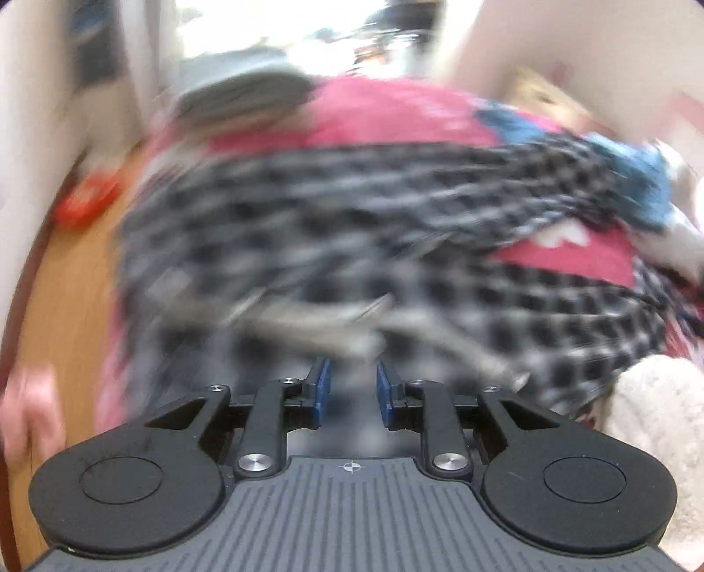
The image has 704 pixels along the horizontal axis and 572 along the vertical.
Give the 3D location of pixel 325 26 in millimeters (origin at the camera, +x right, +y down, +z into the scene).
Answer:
(-196, -1836, 1768)

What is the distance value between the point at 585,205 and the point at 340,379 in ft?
2.00

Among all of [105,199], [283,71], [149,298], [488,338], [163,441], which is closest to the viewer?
[163,441]

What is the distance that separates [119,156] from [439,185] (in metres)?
1.39

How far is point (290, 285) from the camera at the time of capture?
303 millimetres

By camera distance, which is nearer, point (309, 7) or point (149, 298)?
point (149, 298)

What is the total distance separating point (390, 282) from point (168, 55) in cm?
157.1

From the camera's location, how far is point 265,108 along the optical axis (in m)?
0.44

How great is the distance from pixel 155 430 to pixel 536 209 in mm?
585

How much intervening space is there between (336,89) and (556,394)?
2.142 feet

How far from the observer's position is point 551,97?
128.9 cm

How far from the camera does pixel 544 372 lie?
0.30 m

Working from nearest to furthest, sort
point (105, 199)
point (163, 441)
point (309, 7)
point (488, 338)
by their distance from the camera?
point (163, 441)
point (488, 338)
point (105, 199)
point (309, 7)

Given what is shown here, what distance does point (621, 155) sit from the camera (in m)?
0.60

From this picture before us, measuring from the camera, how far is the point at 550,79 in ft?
4.38

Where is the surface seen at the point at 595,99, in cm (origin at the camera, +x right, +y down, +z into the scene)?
(143.7, -114.5, 133.7)

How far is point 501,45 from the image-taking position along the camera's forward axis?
1.39m

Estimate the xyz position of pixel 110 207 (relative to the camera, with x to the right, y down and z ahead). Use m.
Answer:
(-0.876, -0.306, 0.942)

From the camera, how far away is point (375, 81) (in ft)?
2.18

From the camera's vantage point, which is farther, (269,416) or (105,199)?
(105,199)

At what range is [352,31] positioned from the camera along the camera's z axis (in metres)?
1.78

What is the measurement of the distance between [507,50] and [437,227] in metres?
1.84

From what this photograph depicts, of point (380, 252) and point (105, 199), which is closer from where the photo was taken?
point (380, 252)
